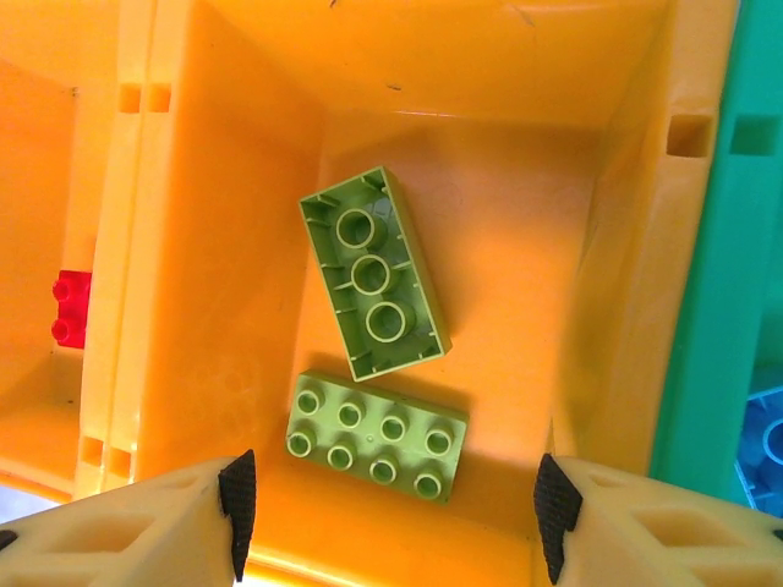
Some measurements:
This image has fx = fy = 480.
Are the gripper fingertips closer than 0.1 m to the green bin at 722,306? Yes
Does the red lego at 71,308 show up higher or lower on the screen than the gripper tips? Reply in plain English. In the photo, the red lego at 71,308 appears higher than the gripper tips.
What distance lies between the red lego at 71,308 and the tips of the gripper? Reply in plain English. The red lego at 71,308 sits 0.166 m from the gripper's fingertips.
